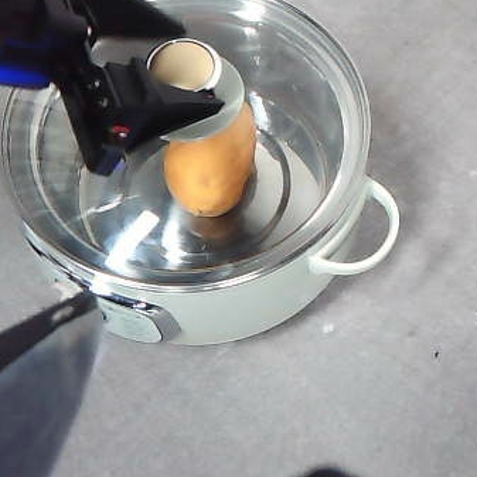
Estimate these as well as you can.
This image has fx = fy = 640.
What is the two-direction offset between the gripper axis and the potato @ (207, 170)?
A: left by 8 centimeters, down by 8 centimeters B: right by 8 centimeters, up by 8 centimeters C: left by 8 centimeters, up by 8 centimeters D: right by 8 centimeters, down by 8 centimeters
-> A
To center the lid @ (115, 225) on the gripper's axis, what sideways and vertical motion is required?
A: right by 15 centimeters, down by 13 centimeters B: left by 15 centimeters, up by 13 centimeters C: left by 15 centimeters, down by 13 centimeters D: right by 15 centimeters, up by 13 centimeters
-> C
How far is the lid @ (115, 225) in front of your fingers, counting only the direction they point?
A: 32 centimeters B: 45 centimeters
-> A
